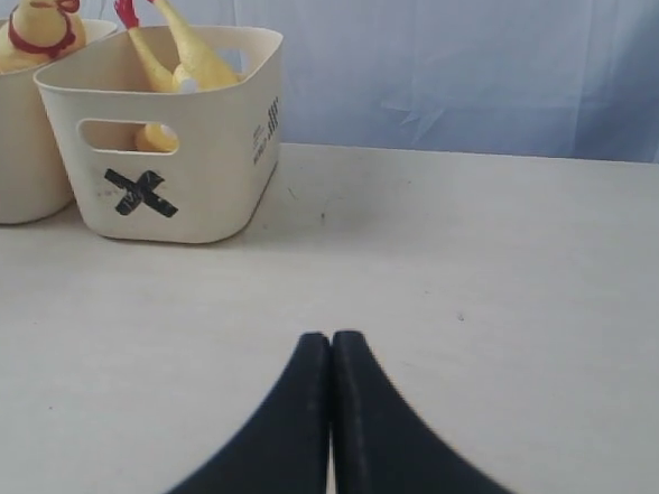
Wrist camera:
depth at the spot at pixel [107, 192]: 46 centimetres
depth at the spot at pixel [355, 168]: 62 centimetres
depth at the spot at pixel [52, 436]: 33 centimetres
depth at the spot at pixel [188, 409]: 34 centimetres
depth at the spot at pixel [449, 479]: 7 centimetres
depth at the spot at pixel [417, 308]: 42 centimetres
